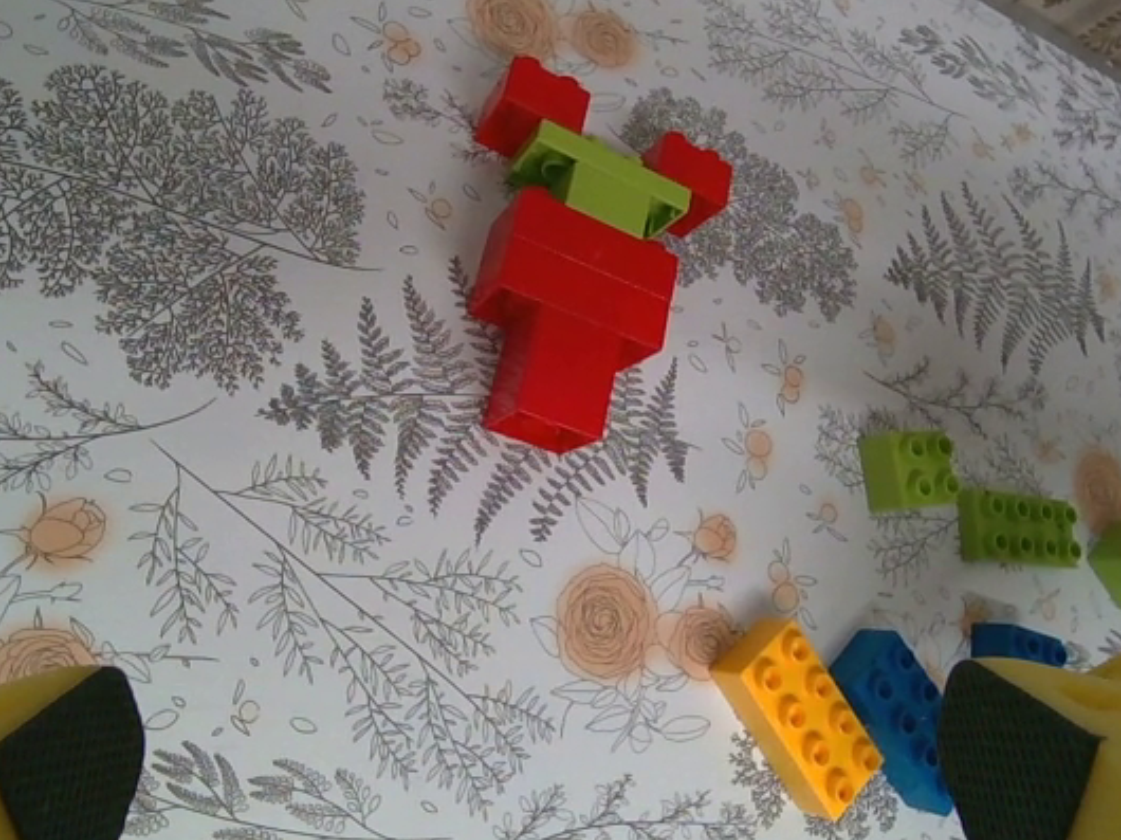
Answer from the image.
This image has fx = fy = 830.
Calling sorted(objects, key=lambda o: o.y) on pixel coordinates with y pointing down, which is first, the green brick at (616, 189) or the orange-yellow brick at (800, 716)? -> the green brick
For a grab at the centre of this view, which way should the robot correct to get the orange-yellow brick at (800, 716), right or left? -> right
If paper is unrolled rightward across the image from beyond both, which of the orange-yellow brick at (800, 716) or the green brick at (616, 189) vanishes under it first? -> the green brick
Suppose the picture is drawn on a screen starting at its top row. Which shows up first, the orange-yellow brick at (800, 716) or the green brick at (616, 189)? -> the green brick
